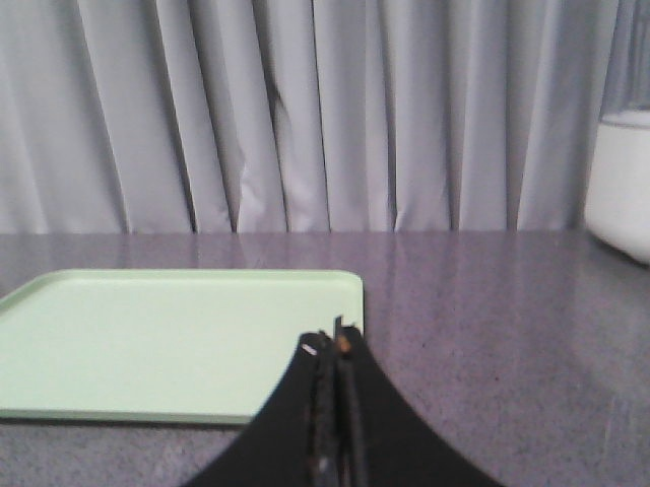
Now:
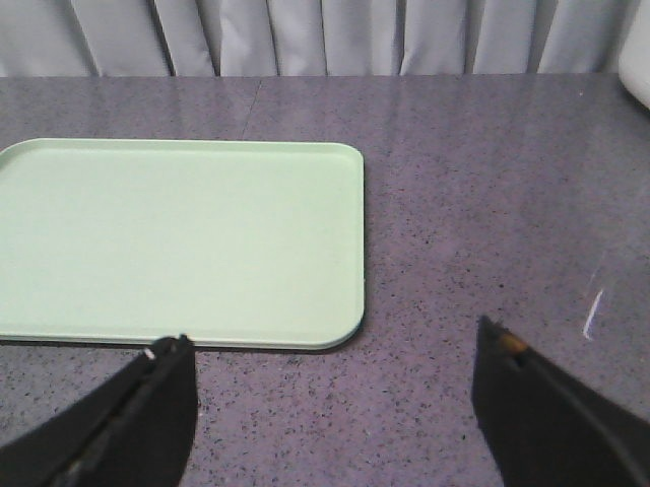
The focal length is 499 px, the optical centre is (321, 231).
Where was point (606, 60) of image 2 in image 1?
[577, 219]
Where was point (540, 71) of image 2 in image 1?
[519, 228]
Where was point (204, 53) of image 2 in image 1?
[224, 213]
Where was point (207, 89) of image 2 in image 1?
[224, 244]
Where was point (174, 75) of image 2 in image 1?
[196, 232]
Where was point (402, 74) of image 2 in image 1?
[396, 230]
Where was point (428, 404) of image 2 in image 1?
hidden
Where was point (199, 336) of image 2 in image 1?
[205, 415]
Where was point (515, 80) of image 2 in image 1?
[498, 234]
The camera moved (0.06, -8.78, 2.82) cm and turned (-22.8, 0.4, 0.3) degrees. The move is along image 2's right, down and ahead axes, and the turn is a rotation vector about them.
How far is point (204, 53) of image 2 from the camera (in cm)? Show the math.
Same point in image 1: (224, 213)
Lens distortion: small
Without the rotation = (224, 213) rotated by (22.8, -0.4, -0.3) degrees = (210, 0)
Shift in y = 0 - 53 = -53 px
Pixels from centre = 0 - 231 = -231 px
Depth = (focal length * move down - pixels from centre * move ahead) / shift = (499 * (-8.78) - (-231) * 2.82) / (-53) = (-4381.22 - (-651.42)) / (-53) = -3729.8 / (-53) = 70.4 cm
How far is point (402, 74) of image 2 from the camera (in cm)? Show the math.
Same point in image 1: (396, 230)
Lens distortion: small
Without the rotation = (396, 230) rotated by (22.8, -0.4, -0.3) degrees = (398, 20)
Shift in y = 20 - 74 = -54 px
Pixels from centre = 20 - 231 = -211 px
Depth = (focal length * move down - pixels from centre * move ahead) / shift = (499 * (-8.78) - (-211) * 2.82) / (-54) = (-4381.22 - (-595.02)) / (-54) = -3786.2 / (-54) = 70.1 cm
